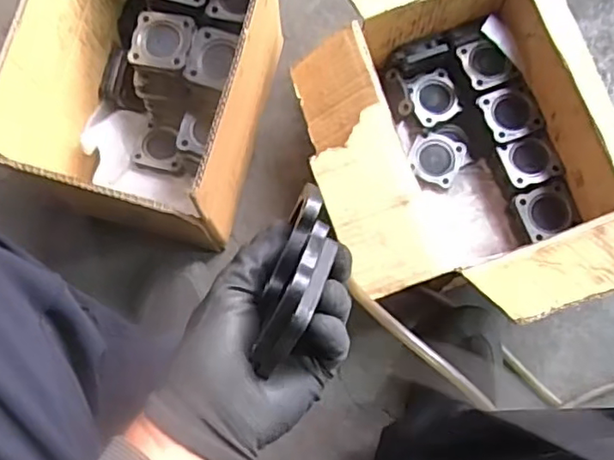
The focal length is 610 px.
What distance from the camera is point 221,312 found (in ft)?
1.156

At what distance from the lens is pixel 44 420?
34.8 cm

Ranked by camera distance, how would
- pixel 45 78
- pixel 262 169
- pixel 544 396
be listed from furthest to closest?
1. pixel 262 169
2. pixel 544 396
3. pixel 45 78

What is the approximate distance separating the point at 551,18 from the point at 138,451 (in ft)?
2.132

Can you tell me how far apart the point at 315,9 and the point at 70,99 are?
0.369 m

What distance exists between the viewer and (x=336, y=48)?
709 mm

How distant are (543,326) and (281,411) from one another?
0.510 metres

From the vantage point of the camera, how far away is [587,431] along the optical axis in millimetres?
239

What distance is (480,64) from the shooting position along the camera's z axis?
0.776 meters

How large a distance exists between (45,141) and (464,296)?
517 mm

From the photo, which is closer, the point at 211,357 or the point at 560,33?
the point at 211,357

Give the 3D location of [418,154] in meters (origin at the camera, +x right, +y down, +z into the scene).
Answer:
(0.149, -0.101, 0.807)

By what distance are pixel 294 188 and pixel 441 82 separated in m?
0.242

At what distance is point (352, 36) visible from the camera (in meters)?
0.701

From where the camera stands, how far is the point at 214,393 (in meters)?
0.338

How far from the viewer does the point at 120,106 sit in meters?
0.812

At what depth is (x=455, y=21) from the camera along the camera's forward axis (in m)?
0.765

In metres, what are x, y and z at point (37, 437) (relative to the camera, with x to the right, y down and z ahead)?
(-0.145, 0.112, 0.341)

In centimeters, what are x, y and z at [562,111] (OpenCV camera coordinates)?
(30.7, -14.2, 71.7)

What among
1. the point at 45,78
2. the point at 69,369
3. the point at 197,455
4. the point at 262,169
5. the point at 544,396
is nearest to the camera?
the point at 197,455

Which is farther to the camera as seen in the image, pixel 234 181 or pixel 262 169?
pixel 262 169

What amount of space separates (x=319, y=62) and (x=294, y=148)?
14.5 cm

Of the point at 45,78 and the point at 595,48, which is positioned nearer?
the point at 45,78
